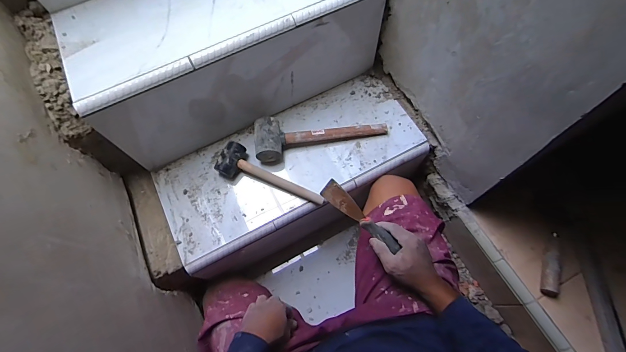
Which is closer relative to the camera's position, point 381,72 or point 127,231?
point 127,231

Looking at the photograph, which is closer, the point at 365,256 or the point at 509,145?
the point at 509,145

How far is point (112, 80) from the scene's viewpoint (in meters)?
0.53

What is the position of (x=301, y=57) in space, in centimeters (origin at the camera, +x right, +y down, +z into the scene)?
(-2.8, -29.1, 77.0)

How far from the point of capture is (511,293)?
0.69 m

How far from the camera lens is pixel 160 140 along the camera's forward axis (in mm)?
737

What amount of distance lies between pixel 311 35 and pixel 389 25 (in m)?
0.20

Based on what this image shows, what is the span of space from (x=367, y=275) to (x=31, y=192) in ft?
1.83

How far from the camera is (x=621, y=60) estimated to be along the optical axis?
342 millimetres

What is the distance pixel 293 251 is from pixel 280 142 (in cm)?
33.3

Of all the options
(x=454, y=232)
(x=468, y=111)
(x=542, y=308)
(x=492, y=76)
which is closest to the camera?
(x=492, y=76)

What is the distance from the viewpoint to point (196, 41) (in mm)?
557

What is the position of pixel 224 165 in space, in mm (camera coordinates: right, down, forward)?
(-188, -22, 669)

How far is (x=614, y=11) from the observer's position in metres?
0.33

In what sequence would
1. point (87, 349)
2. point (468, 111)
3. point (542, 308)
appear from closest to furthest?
1. point (87, 349)
2. point (468, 111)
3. point (542, 308)

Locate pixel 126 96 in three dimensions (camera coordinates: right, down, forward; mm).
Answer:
(-313, -133, 525)

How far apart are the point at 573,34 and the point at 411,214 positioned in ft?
1.22

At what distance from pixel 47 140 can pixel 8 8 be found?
27.8 centimetres

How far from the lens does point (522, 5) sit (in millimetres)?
411

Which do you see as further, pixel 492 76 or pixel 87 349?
pixel 492 76

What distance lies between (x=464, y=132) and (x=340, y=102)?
292 mm

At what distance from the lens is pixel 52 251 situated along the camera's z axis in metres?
0.41

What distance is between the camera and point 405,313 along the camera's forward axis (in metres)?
0.54
